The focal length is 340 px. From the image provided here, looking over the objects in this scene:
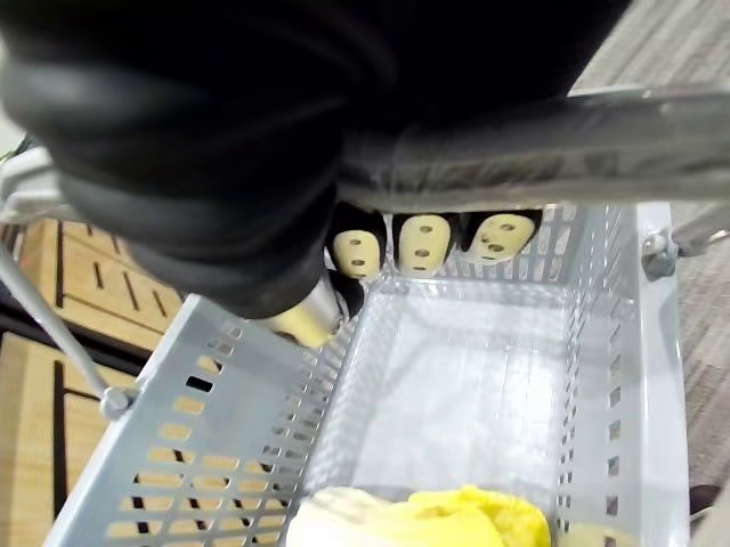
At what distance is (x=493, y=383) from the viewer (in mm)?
332

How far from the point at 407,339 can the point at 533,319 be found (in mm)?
127

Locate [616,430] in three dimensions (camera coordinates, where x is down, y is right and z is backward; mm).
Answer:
(63, 114, -151)

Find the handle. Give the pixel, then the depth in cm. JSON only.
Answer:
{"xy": [513, 136], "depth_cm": 5.8}

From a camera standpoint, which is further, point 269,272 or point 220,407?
point 220,407

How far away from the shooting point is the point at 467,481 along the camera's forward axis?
0.296m

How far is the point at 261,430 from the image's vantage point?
0.940 ft

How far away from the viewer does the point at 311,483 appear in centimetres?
32.9

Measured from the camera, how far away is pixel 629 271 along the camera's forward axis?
0.160m

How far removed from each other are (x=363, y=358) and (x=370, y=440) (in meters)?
0.084

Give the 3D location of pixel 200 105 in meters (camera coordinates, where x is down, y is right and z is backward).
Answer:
(-0.023, -0.020, -0.045)

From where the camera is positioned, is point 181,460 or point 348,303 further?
point 181,460

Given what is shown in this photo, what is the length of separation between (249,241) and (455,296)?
1.144ft

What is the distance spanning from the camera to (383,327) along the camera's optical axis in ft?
1.291

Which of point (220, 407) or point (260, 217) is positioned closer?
point (260, 217)

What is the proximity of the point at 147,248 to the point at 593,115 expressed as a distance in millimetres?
77

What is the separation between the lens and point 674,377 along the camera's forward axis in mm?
129

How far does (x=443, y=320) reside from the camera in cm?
37.8
